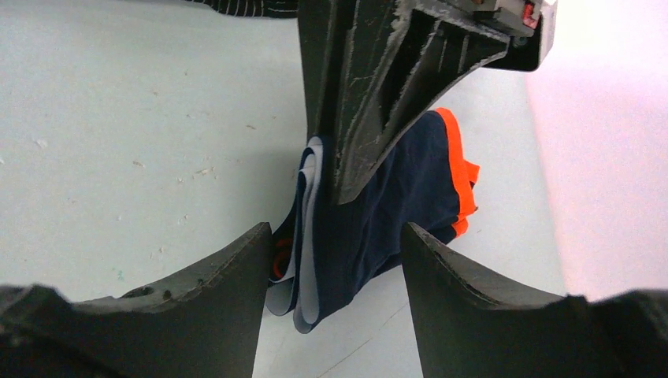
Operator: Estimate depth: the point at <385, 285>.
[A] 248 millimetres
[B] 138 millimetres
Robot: [A] 248 millimetres
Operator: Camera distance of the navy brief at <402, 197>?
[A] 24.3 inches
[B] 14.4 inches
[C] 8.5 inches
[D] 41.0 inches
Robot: [C] 8.5 inches
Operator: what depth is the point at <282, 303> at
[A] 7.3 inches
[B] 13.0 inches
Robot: [A] 7.3 inches
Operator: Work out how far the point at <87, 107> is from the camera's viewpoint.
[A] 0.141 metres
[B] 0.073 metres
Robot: [A] 0.141 metres
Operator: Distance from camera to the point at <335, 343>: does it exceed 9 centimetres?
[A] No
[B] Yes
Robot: [B] Yes
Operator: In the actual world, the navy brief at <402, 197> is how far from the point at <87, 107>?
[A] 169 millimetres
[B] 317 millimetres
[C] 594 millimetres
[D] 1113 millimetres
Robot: [A] 169 millimetres
